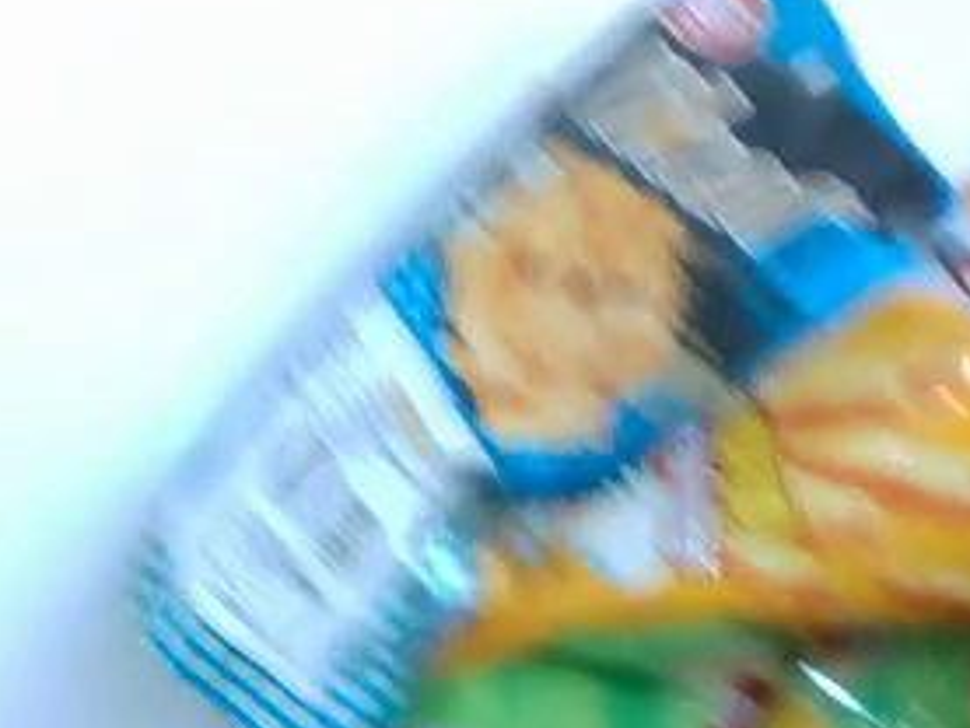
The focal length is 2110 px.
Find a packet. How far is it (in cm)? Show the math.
Pixel: (712, 197)
Edges: (187, 674), (854, 65)
Size in the image = sqrt((854 - 187)^2 + (674 - 65)^2) = 903 px
True size ≈ 22.5 cm
Depth = focal length * true size / size in the image = 2110 * 22.5 / 903 = 52.6 cm
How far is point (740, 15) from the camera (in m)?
0.491
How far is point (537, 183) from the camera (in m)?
0.512
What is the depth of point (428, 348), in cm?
51.6
